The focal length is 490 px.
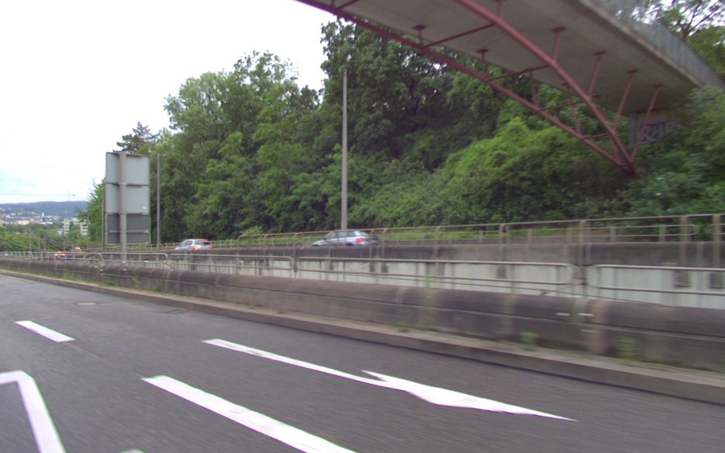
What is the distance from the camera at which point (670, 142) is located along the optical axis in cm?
2417

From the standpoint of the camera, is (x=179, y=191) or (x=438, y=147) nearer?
(x=438, y=147)

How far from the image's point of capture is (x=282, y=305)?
31.2ft

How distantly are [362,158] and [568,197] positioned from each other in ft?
56.5

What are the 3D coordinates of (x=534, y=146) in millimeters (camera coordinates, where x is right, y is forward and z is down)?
(8379, 24993, -3792)

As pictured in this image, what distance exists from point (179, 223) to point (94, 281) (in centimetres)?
4037

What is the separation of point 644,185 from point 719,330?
20.1 m

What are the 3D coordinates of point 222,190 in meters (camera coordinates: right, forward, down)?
(-13.21, 45.70, -3.30)

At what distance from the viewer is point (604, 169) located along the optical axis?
2440 cm

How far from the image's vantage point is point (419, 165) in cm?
3654

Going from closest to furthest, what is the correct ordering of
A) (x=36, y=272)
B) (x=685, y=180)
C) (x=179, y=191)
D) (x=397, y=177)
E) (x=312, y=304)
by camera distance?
(x=312, y=304) → (x=685, y=180) → (x=36, y=272) → (x=397, y=177) → (x=179, y=191)

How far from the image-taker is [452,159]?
3351 centimetres

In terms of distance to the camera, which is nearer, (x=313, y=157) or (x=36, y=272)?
(x=36, y=272)

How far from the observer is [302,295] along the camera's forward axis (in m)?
9.18

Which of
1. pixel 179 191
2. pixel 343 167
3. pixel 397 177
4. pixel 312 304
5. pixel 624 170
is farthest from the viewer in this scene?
pixel 179 191

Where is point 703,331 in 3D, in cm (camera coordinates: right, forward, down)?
(342, 526, 103)

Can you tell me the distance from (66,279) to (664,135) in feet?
87.0

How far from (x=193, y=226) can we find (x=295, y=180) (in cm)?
1681

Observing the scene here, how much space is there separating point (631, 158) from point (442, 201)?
32.1 feet

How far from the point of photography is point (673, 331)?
541 cm

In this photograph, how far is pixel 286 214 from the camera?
4021 centimetres

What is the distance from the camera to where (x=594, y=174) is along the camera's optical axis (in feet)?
86.4

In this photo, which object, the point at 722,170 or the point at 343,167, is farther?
the point at 343,167
